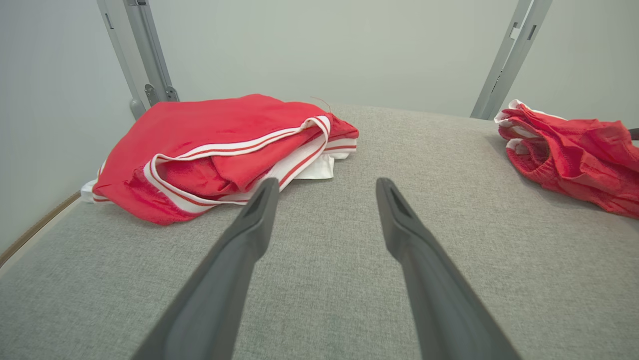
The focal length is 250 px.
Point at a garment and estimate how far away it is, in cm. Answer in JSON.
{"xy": [189, 163], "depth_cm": 21.9}
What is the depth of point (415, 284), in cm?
6.8
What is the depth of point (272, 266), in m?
0.19
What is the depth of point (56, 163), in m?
0.49
